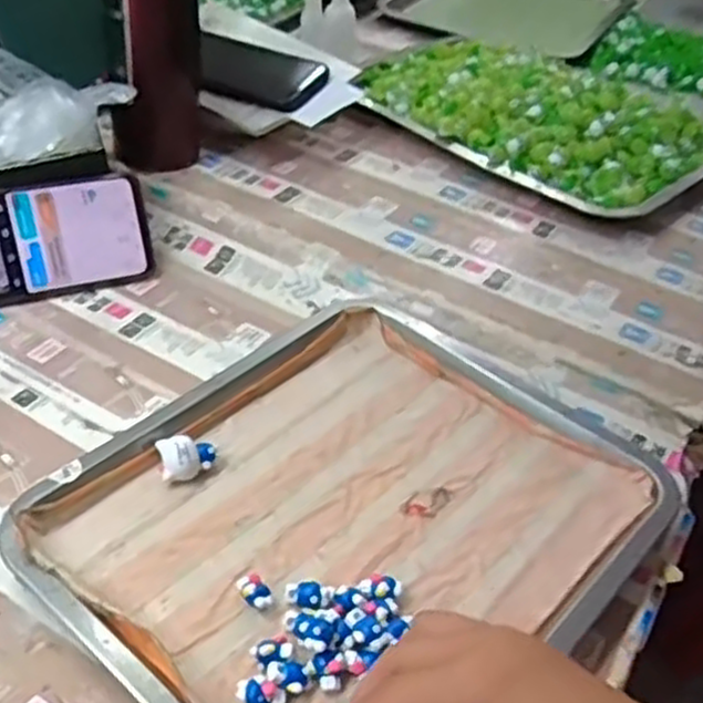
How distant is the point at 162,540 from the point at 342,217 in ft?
1.093

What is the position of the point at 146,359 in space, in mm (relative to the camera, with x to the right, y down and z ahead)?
(-137, 5, 553)

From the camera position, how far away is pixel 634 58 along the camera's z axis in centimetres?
94.2

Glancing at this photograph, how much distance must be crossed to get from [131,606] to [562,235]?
445 mm

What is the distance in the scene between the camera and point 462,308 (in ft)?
1.970

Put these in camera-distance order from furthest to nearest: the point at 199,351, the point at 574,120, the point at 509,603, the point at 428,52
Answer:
the point at 428,52
the point at 574,120
the point at 199,351
the point at 509,603

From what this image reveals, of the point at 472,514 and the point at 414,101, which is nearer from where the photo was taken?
the point at 472,514

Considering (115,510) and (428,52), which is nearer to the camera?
(115,510)

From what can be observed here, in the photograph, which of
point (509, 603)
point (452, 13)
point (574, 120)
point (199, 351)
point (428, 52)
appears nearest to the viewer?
point (509, 603)

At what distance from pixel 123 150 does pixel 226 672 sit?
45.8 centimetres

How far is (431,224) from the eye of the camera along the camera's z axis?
67.7 centimetres

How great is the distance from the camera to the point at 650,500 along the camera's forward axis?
0.481m

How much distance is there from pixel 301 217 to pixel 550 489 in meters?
0.290

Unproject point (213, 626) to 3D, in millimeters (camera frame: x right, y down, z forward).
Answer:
(-70, 138, 410)

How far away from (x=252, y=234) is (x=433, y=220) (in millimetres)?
146

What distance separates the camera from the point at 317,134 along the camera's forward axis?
78.1 cm

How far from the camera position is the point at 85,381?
21.01 inches

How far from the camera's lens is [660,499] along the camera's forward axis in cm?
47.6

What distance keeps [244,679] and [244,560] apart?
0.071m

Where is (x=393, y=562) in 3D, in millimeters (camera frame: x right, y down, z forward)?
(23, 116, 454)

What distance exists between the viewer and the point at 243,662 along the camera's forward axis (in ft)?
1.295

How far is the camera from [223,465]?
1.607 ft

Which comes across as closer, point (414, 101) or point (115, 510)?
point (115, 510)
